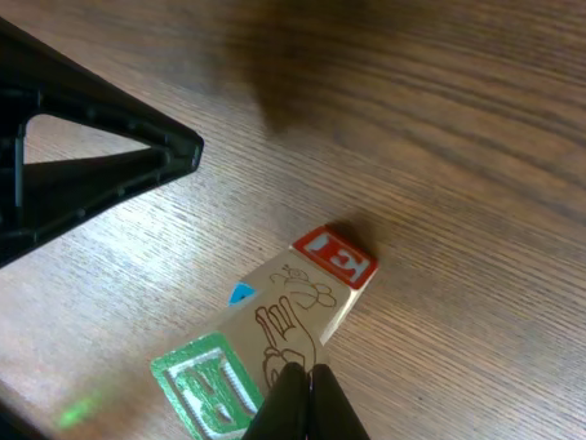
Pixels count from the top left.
Along its own axes, the gripper should go toward the green block by 23 millimetres to the left and 10 millimetres down.
